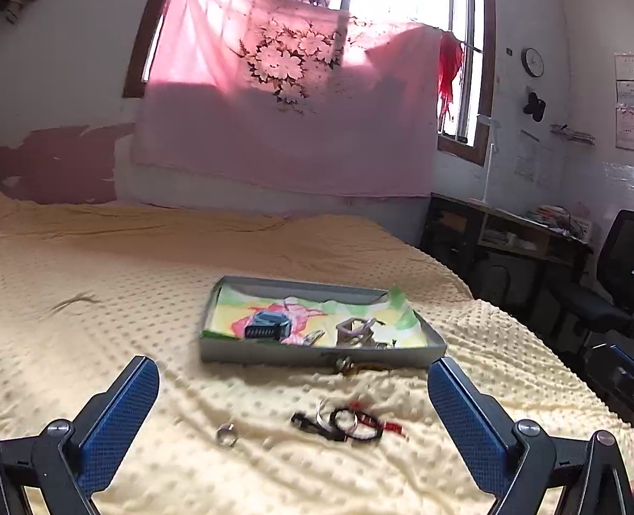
| front-most of pixel (x=365, y=294), pixel (x=358, y=237) | Pixel (x=365, y=294) |
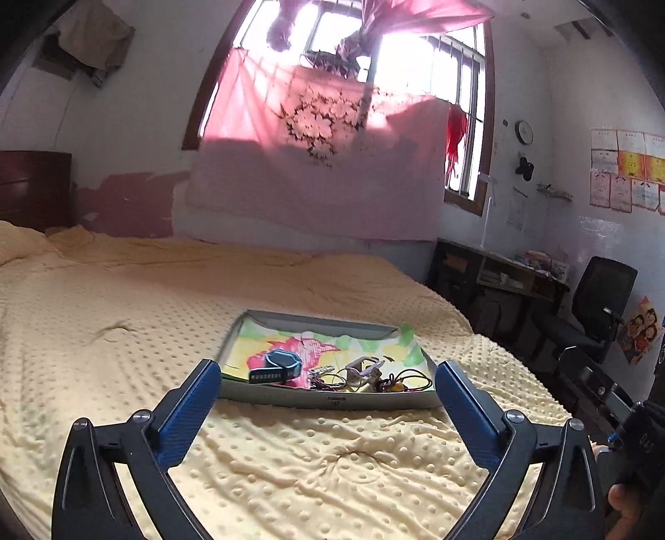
| front-most of pixel (x=357, y=293), pixel (x=353, y=266) | Pixel (x=357, y=293) |
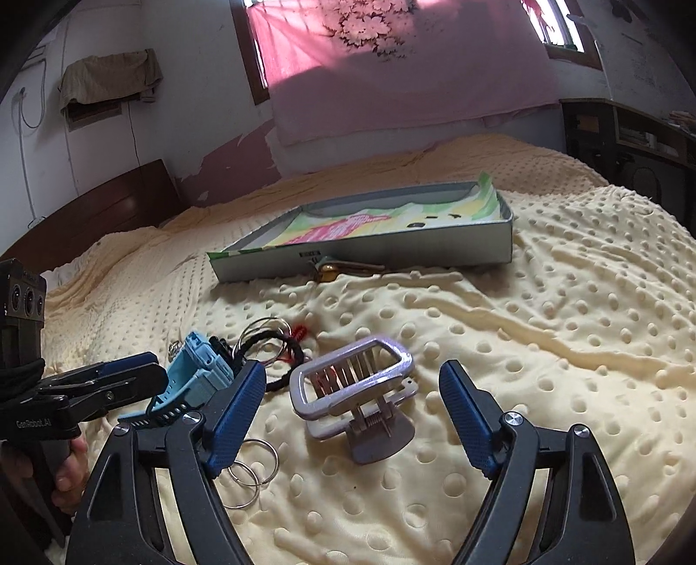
| front-most of pixel (x=405, y=502), pixel (x=245, y=136) | Pixel (x=405, y=502) |
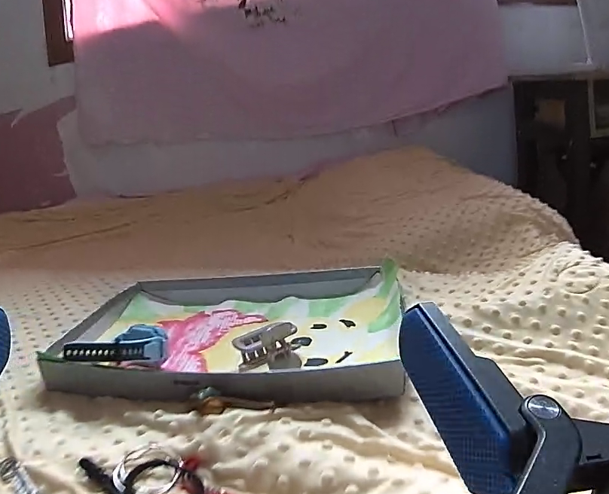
| front-most of pixel (x=219, y=272), pixel (x=66, y=191) | Pixel (x=219, y=272) |
